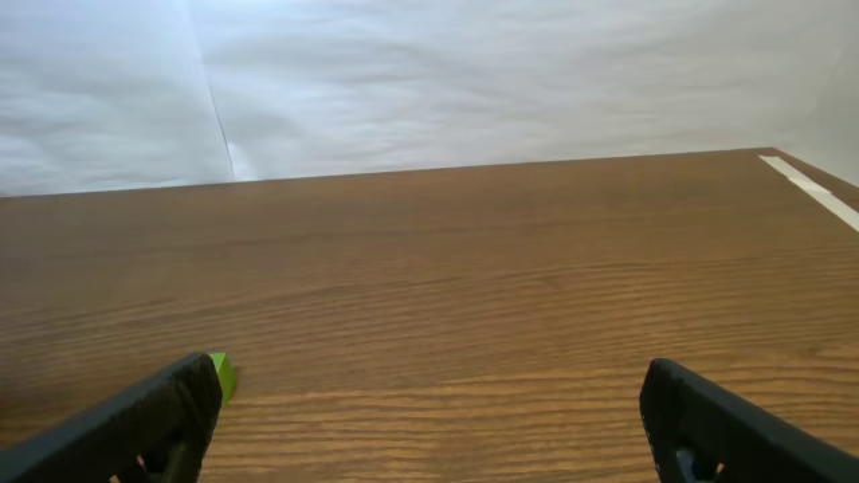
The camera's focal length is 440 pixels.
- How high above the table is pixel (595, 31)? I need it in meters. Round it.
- 0.17 m
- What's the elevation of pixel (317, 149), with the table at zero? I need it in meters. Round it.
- 0.04 m
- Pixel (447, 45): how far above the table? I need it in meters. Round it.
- 0.16 m
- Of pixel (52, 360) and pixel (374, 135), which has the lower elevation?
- pixel (52, 360)
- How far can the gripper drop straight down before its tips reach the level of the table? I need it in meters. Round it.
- 0.17 m
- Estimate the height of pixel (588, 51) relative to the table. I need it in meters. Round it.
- 0.15 m
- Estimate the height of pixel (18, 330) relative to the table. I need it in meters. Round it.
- 0.00 m
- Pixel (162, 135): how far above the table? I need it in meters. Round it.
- 0.07 m
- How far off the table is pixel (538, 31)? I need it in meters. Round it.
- 0.17 m
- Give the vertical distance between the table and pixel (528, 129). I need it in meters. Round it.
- 0.05 m
